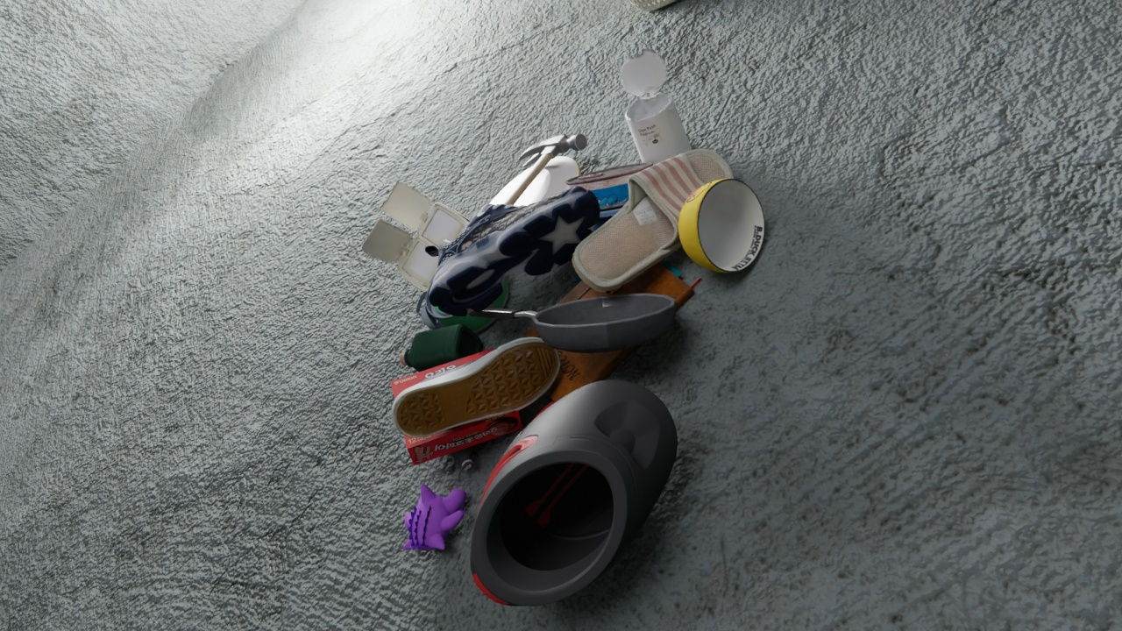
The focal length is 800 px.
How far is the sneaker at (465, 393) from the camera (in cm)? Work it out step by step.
Opposite edges: (397, 427), (558, 354)
Real size parallel to the image plane: about 23.5 cm
Size in the image = sqrt((558 - 397)^2 + (427 - 354)^2) = 177 px
Depth = focal length * real size / size in the image = 800 * 23.5 / 177 = 106.2 cm
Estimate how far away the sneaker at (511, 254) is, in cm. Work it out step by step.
Opposite edges: (426, 292), (595, 196)
Real size parallel to the image plane: about 27.1 cm
Size in the image = sqrt((595 - 426)^2 + (292 - 196)^2) = 194 px
Depth = focal length * real size / size in the image = 800 * 27.1 / 194 = 111.8 cm
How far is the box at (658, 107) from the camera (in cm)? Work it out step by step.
Opposite edges: (635, 56), (667, 158)
Real size parallel to the image plane: about 15.9 cm
Size in the image = sqrt((667 - 635)^2 + (158 - 56)^2) = 107 px
Depth = focal length * real size / size in the image = 800 * 15.9 / 107 = 118.9 cm
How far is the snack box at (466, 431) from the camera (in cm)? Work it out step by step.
Opposite edges: (407, 451), (519, 413)
Real size parallel to the image plane: about 16.4 cm
Size in the image = sqrt((519 - 407)^2 + (451 - 413)^2) = 118 px
Depth = focal length * real size / size in the image = 800 * 16.4 / 118 = 111.2 cm
